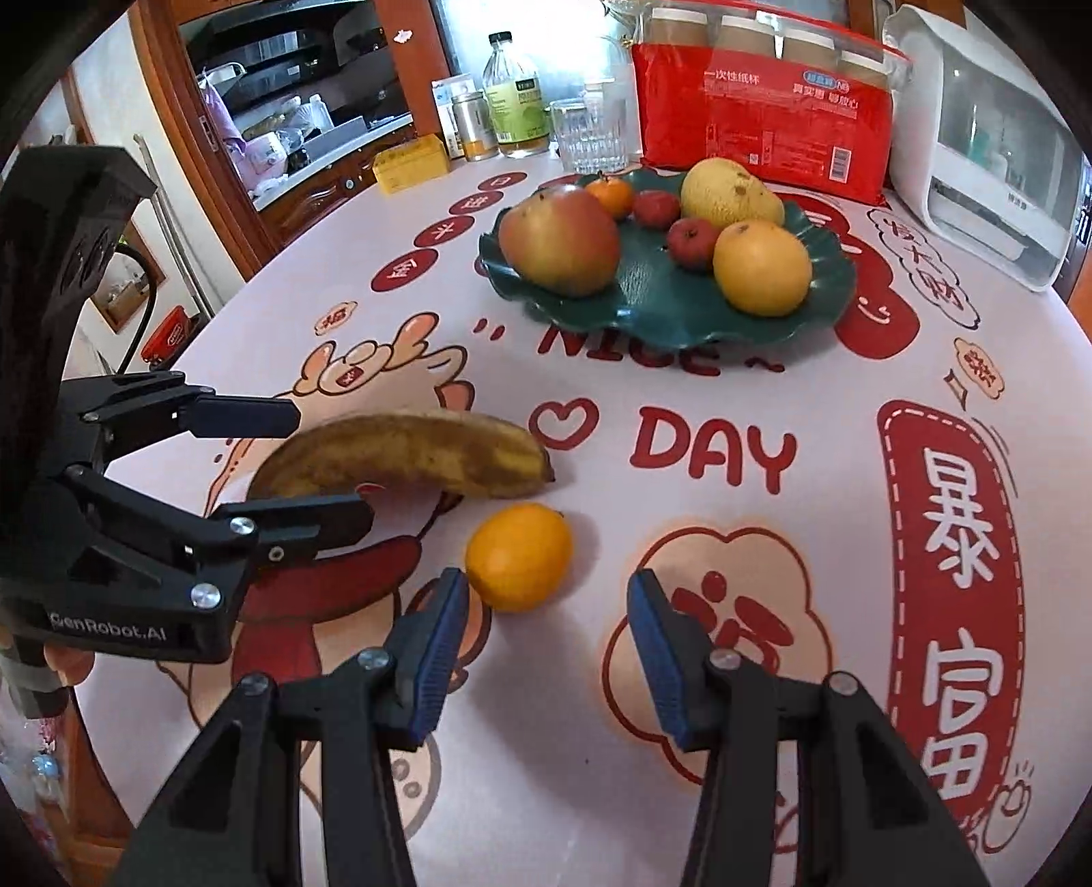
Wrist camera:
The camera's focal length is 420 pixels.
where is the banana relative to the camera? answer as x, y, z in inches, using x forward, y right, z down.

(5.6, -1.0, -0.2)

